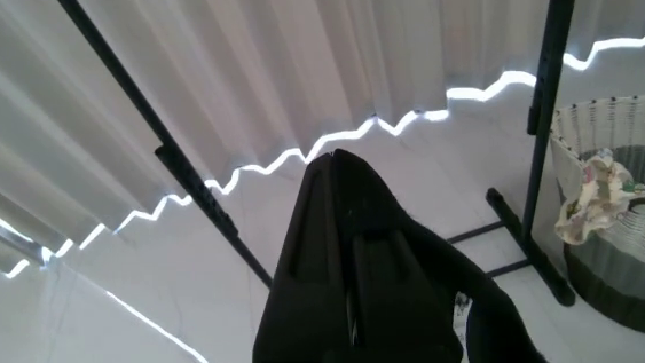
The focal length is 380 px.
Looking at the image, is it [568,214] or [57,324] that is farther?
[57,324]

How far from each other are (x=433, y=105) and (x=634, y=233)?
93.1cm

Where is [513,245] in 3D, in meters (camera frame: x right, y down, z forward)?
(0.562, 0.189, 1.129)

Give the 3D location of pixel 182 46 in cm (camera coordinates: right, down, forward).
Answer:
(-42.7, -41.3, 110.9)

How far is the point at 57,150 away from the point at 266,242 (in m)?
0.789

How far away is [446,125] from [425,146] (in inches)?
5.08

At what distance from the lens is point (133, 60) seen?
1.094 meters

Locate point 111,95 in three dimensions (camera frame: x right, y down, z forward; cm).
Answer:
(-68.2, -27.9, 116.4)

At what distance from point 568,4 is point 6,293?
6.851ft

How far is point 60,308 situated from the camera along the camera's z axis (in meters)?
1.396

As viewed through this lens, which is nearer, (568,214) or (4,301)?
(568,214)

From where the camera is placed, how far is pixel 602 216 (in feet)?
2.241

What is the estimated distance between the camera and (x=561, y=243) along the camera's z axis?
1.093 meters

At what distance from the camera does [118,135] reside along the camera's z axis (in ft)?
4.117

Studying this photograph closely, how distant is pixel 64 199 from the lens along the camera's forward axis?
4.482ft

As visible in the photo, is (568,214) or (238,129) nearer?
(568,214)

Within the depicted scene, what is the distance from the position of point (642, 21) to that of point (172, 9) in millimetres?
1647

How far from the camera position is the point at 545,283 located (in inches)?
40.66

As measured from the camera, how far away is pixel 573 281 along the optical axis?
3.214 feet

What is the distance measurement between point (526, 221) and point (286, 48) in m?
0.881

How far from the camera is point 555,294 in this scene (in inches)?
39.56
